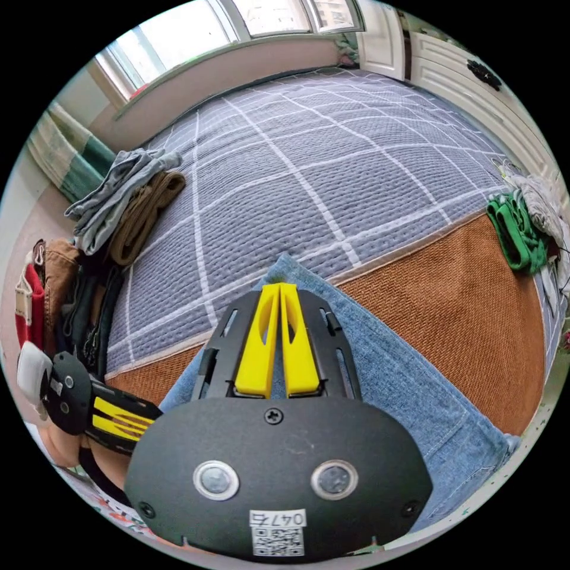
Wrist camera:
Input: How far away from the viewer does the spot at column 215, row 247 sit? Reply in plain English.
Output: About 23.6 cm from the camera.
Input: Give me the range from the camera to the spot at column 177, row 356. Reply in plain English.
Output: It's about 19.3 cm away.
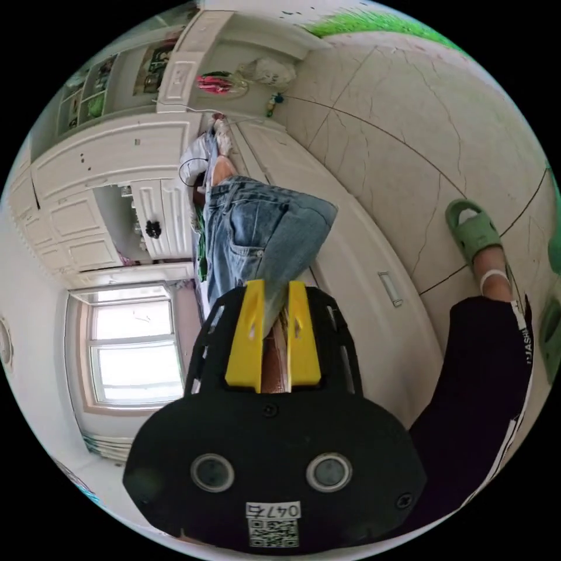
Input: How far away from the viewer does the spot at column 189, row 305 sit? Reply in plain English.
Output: About 227.0 cm from the camera.
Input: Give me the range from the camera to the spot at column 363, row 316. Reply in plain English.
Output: It's about 29.7 cm away.
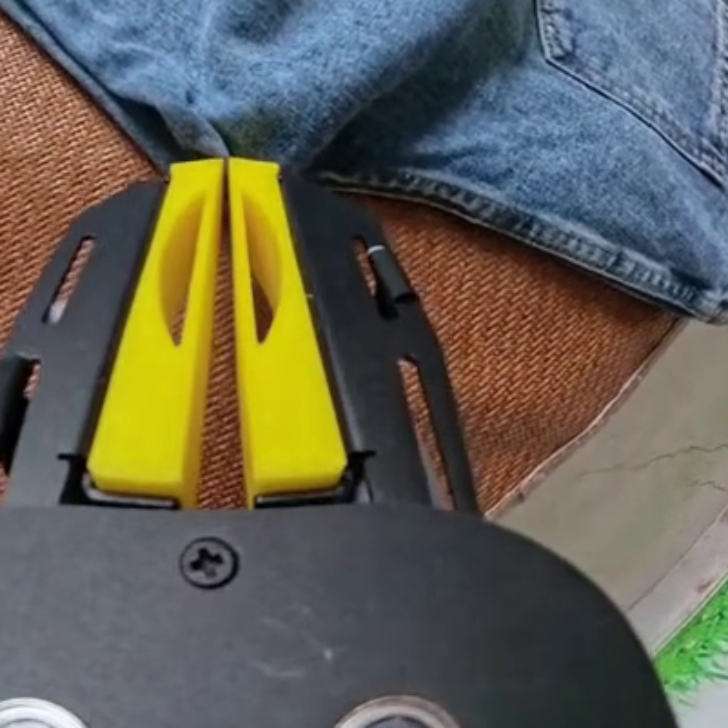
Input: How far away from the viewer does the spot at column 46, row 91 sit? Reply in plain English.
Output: About 16.9 cm from the camera.
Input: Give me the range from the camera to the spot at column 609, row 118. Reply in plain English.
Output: It's about 22.9 cm away.
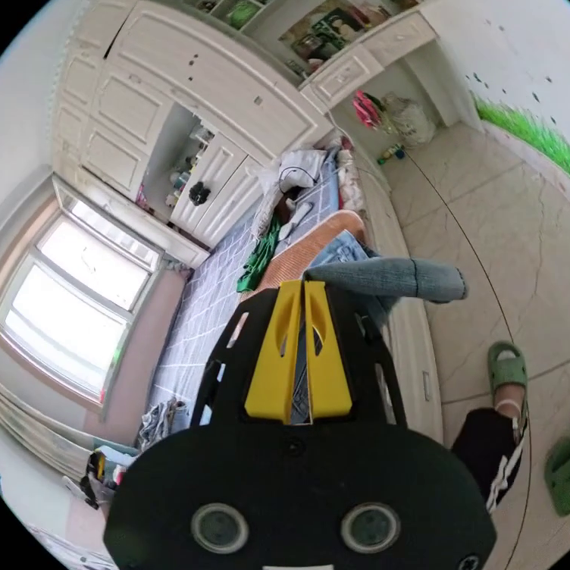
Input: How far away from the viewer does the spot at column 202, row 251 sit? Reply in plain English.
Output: About 210.8 cm from the camera.
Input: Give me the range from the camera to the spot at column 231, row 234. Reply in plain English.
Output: It's about 192.8 cm away.
